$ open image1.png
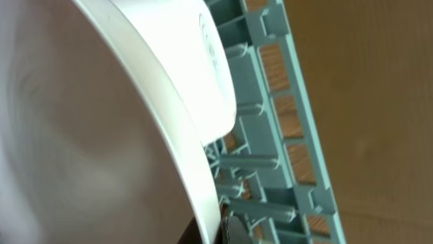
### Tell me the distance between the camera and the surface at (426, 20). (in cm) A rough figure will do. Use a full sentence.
From the lens, the surface at (426, 20) is about 34 centimetres away.

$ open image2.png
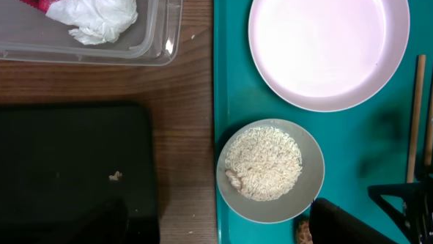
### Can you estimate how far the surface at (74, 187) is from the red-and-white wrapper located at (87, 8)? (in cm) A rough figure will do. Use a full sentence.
The direct distance between the red-and-white wrapper located at (87, 8) and the surface at (74, 187) works out to 21 centimetres.

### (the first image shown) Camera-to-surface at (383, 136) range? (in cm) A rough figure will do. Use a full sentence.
The surface at (383, 136) has a depth from the camera of 40 centimetres.

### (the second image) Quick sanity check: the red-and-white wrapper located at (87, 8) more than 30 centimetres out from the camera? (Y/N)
N.

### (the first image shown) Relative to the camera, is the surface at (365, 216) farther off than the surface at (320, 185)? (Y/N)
Y.

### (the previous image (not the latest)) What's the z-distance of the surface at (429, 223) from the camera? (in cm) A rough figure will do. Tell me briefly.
The depth of the surface at (429, 223) is 40 centimetres.

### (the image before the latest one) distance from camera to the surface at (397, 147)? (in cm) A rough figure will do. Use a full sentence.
The camera sees the surface at (397, 147) at a depth of 40 centimetres.

